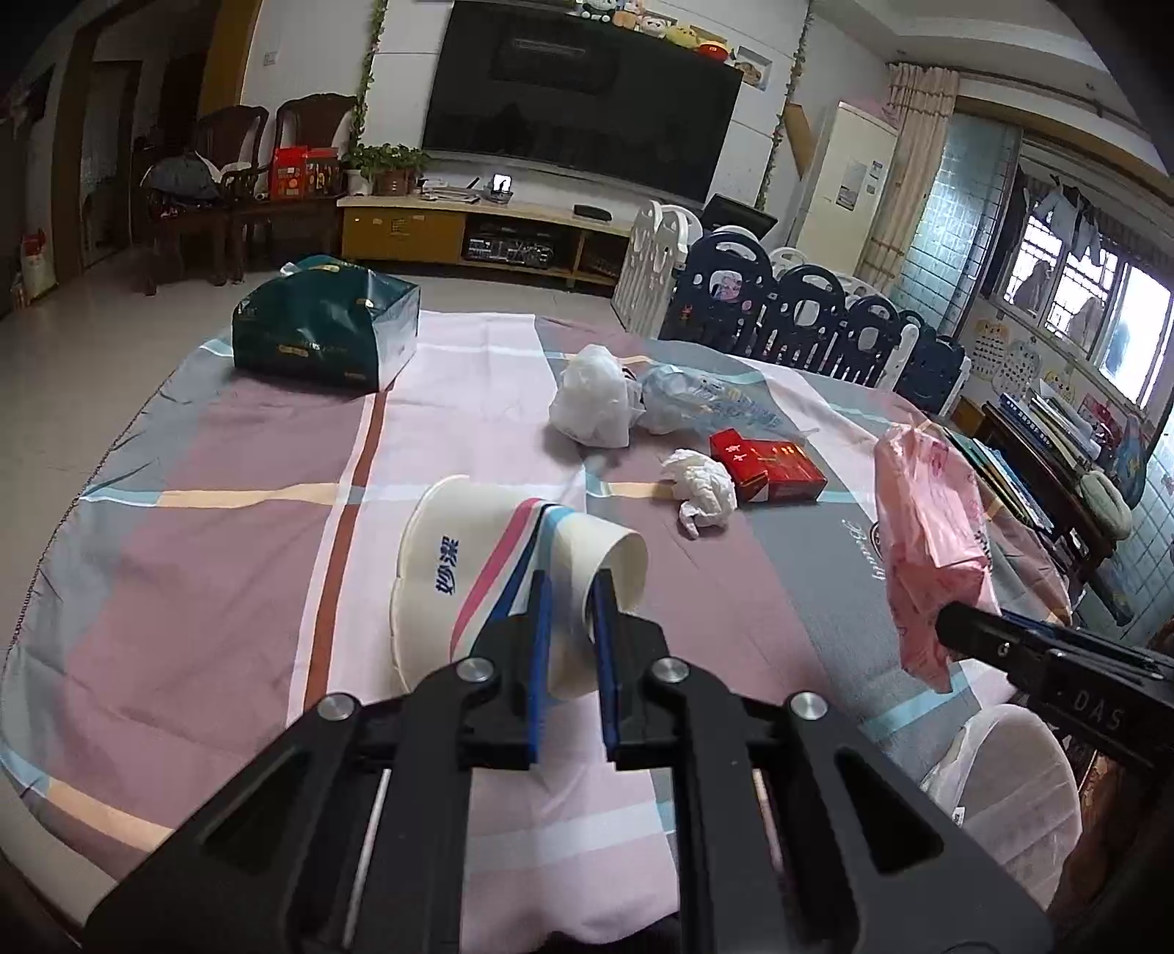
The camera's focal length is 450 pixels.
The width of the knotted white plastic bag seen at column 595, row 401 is 63 mm.
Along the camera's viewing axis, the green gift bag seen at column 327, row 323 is 306 mm out.
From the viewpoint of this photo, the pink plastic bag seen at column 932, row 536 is 143 mm away.
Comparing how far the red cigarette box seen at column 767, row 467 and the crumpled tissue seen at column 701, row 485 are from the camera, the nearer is the crumpled tissue.
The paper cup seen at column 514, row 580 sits 130 mm from the camera.
